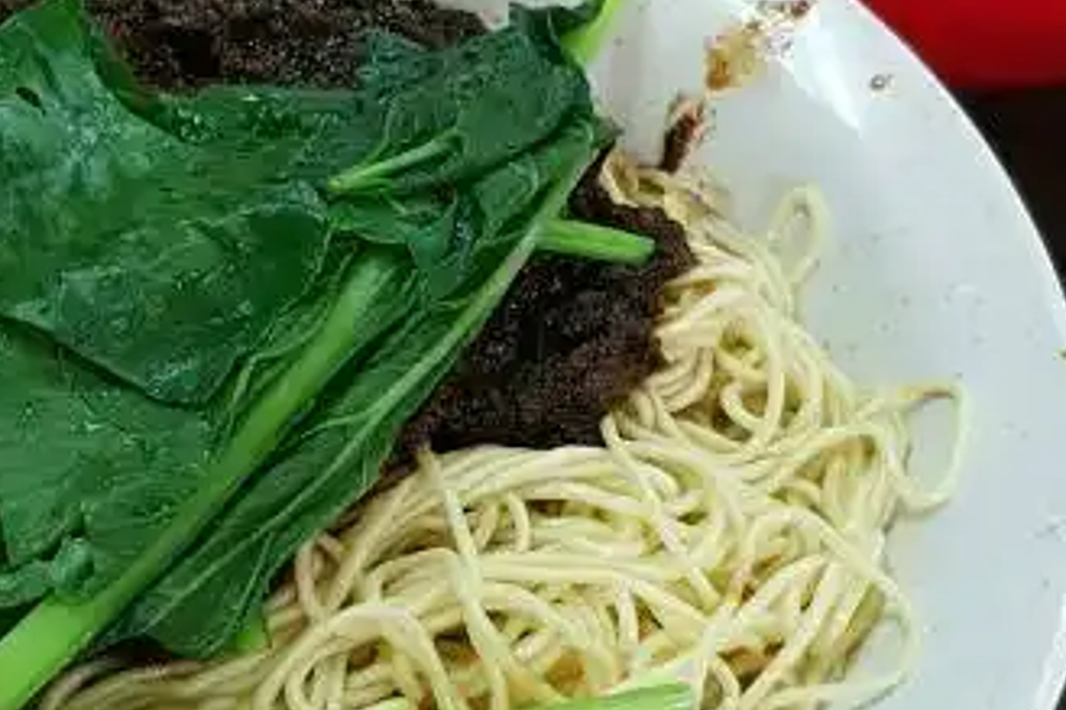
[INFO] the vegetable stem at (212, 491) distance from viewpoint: 16.8 inches
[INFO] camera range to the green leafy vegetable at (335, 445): 17.6 inches
